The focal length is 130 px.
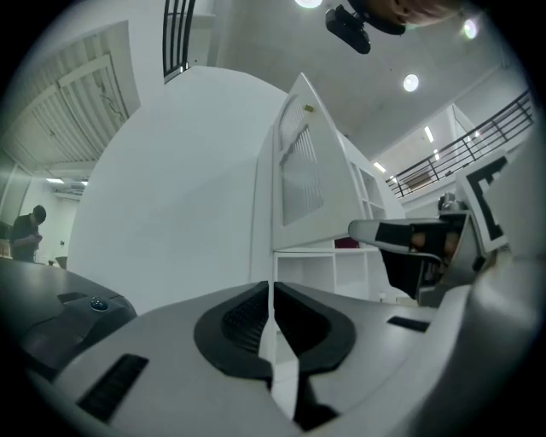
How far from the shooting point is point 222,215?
0.64 metres

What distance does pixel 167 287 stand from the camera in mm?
440

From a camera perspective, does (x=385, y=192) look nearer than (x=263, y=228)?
No

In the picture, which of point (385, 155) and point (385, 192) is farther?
point (385, 155)

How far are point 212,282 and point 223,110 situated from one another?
1287 mm

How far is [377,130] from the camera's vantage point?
12.446ft

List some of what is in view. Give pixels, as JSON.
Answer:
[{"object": "door", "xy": [303, 179]}]

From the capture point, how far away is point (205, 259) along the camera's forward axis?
545mm

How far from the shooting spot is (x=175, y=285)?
1.498 feet

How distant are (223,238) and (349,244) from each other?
29.59 inches

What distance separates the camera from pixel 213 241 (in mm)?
585

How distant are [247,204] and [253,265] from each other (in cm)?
33.1

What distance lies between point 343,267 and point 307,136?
89.3cm

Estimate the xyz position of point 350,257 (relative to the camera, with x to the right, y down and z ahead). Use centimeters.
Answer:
(60.6, 30.6, 89.0)

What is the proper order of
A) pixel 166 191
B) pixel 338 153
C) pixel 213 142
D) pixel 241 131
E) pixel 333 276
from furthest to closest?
pixel 241 131, pixel 213 142, pixel 166 191, pixel 333 276, pixel 338 153

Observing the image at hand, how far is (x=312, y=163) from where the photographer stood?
26.1cm

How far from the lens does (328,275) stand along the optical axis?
50.8 cm

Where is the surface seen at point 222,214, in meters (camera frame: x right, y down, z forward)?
(-0.258, -0.018, 0.641)
